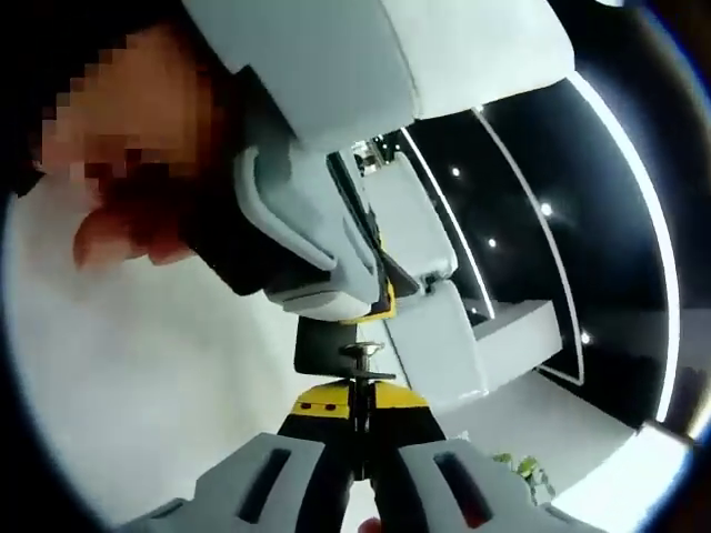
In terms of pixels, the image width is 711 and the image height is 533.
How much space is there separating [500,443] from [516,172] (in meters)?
3.456

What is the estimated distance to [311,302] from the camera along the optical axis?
5.6 centimetres

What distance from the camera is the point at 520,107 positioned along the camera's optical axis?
1.787 meters

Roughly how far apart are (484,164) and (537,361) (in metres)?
3.046

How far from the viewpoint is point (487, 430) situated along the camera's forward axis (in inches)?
95.19

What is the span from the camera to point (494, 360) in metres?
2.437

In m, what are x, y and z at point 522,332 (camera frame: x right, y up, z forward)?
(1.997, -0.820, 2.411)

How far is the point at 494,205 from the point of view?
3418 mm

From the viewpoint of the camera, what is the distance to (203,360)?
0.284 feet

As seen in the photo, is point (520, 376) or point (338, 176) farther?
point (520, 376)

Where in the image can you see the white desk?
(133, 378)

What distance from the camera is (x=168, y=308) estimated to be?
78 millimetres

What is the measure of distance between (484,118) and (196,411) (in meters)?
3.535

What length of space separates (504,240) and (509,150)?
5.509 feet

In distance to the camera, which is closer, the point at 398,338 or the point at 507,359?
the point at 398,338

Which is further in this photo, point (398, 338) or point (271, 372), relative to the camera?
point (398, 338)

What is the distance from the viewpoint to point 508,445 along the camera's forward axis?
186.8cm

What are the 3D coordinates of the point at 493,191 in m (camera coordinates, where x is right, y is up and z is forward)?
(2.094, 1.252, 3.270)
